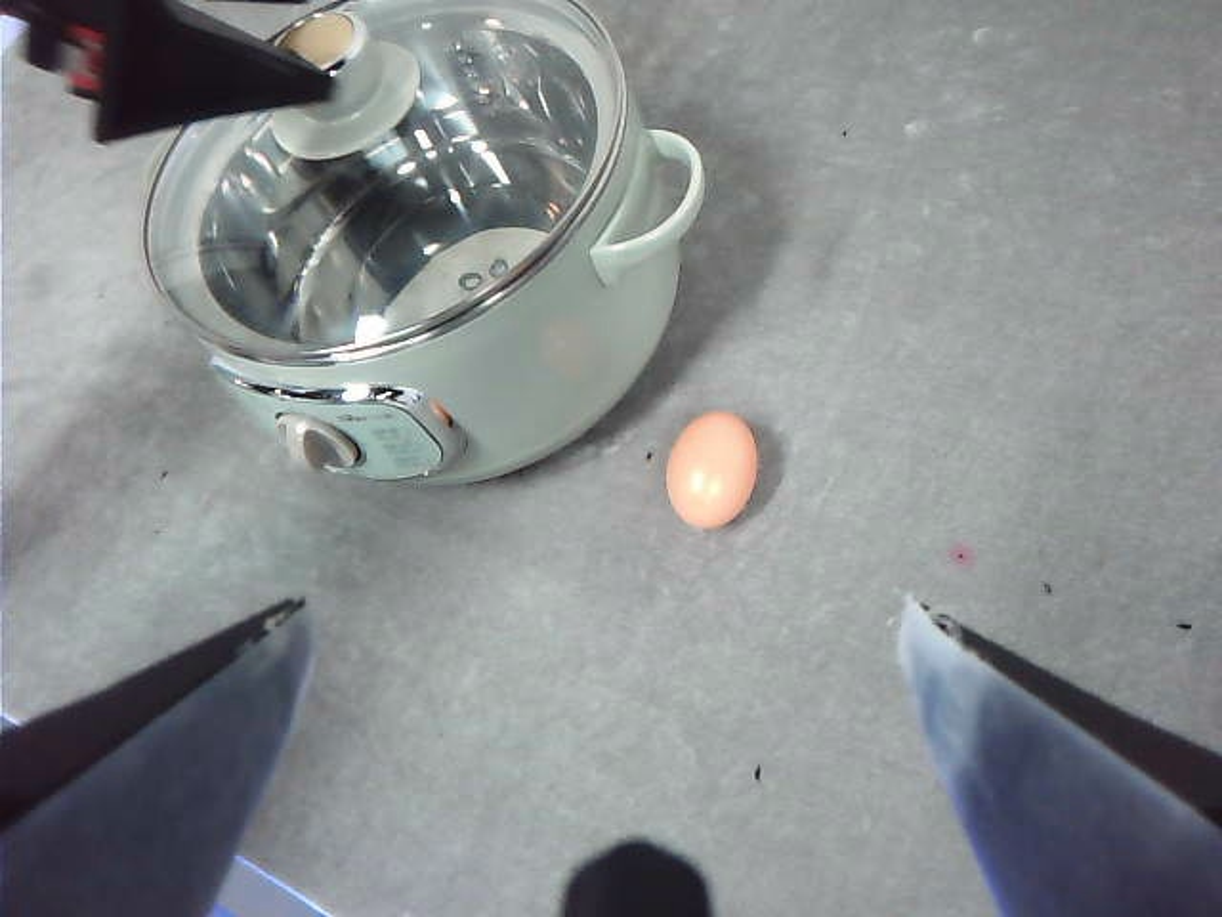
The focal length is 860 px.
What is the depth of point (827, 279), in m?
0.470
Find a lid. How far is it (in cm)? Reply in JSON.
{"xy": [340, 228], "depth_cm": 50.4}
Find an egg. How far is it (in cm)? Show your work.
Location: (715, 457)
Opposite edges: (712, 413), (712, 528)
Size in the image = 528 - 413 = 115 px
True size ≈ 5.5 cm
Depth = focal length · true size / size in the image = 860 · 5.5 / 115 = 41.1 cm
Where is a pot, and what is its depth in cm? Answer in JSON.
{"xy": [422, 266], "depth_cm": 53.0}
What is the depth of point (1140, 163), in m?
0.455
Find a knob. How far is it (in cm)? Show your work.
Location: (316, 447)
Opposite edges: (278, 432), (358, 459)
Size in the image = √((358 - 278)² + (459 - 432)²) = 84 px
True size ≈ 3.9 cm
Depth = focal length · true size / size in the image = 860 · 3.9 / 84 = 39.9 cm
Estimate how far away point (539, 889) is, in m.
0.366
